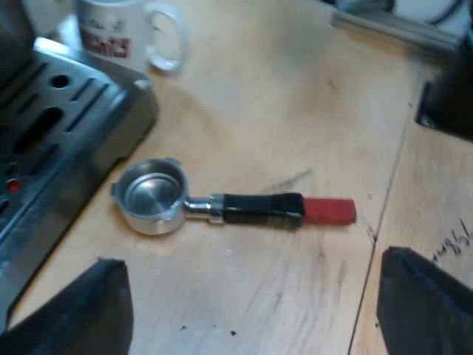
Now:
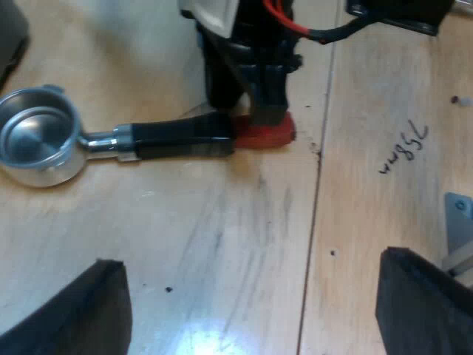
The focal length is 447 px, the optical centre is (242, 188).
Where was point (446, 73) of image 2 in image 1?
out of view
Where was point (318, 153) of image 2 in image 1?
[373, 237]
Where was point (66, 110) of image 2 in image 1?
[179, 179]
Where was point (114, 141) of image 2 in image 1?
[208, 206]
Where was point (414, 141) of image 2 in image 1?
[463, 238]
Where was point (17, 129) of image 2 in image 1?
[140, 187]
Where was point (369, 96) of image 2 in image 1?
[427, 195]
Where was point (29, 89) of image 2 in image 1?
[155, 160]
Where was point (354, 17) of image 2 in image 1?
[422, 127]
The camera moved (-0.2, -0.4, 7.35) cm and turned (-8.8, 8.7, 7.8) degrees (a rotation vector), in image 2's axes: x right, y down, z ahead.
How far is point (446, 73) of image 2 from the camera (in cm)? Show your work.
In image 1: out of view, so can't triangulate
Estimated depth: about 41.9 cm
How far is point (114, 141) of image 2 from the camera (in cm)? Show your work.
In image 1: (208, 206)
Lens distortion: small
Corrected for the turn = (208, 206) rotated by (8.8, -8.7, -7.8) degrees = (136, 146)
Shift in x = 136 - 114 = 22 px
Pixels from centre = 136 - 242 = -106 px
Depth = (focal length * move right - pixels from centre * move ahead) / shift = (447 * (-0.2) - (-106) * 7.35) / 22 = (-89.4 - (-779.1)) / 22 = 689.7 / 22 = 31.4 cm
